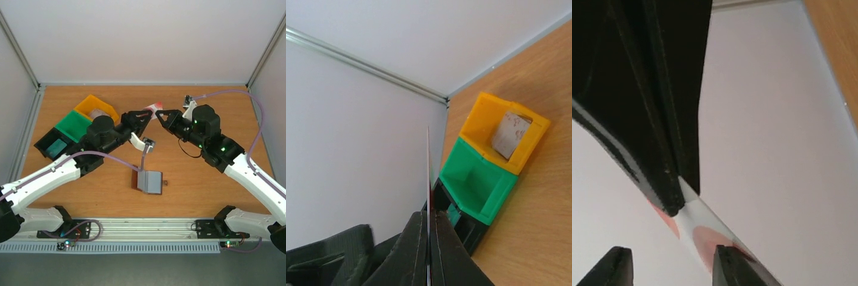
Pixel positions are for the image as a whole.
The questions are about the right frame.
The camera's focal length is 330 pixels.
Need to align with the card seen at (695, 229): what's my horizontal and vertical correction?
7 mm right, 2 mm up
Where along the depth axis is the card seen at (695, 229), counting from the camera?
approx. 106 mm
